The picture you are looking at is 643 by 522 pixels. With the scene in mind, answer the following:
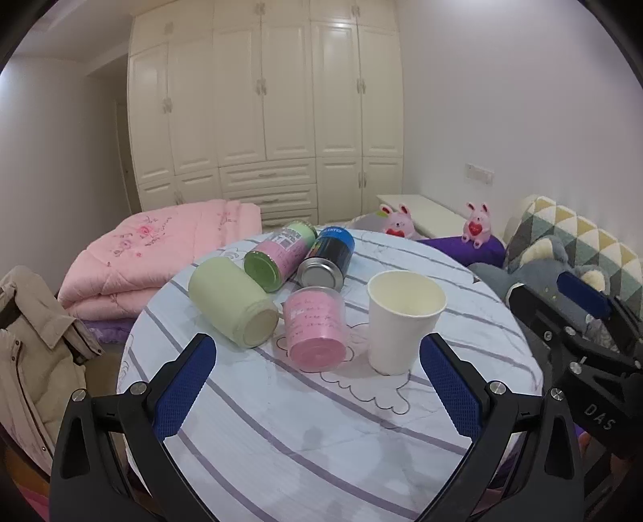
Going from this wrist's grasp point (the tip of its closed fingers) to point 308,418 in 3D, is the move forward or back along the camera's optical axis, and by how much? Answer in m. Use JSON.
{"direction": "forward", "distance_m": 0.054}

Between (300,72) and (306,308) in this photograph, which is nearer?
(306,308)

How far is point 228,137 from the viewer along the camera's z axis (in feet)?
5.488

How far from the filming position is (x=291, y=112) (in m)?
1.662

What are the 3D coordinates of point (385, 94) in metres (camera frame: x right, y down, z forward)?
(0.581, -1.421, 1.661)

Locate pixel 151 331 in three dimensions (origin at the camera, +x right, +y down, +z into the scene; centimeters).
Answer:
(-22.1, 9.1, 27.1)

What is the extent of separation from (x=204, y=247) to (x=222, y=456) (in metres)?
0.878

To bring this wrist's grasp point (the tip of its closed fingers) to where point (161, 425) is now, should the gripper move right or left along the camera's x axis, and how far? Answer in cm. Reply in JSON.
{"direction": "left", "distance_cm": 4.9}

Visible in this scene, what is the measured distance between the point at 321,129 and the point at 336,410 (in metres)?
1.977

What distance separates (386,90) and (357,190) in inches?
36.98

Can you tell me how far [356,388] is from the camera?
0.210 metres

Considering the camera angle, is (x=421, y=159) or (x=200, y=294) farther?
(x=421, y=159)

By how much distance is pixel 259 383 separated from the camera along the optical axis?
216 millimetres

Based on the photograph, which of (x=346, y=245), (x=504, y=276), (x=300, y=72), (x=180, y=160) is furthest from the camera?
(x=180, y=160)

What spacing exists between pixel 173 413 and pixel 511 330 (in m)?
0.358

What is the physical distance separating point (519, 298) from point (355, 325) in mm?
204

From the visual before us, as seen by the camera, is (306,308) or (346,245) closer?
(306,308)

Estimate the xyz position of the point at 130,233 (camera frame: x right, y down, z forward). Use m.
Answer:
(-0.912, -0.147, 0.959)

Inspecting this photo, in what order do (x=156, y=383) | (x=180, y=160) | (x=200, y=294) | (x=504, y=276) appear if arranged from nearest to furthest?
(x=156, y=383) < (x=200, y=294) < (x=504, y=276) < (x=180, y=160)

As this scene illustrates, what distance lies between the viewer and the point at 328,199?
81.08 inches

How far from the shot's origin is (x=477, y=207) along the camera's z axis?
0.763 meters

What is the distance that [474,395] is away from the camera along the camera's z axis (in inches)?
2.37

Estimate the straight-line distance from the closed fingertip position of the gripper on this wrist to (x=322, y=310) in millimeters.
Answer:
101

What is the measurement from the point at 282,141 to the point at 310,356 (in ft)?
6.196

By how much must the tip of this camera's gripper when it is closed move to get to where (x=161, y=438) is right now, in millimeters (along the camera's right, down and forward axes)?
(-48, 20, -79)

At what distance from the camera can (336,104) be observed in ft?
5.487

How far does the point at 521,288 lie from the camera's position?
4.02 inches
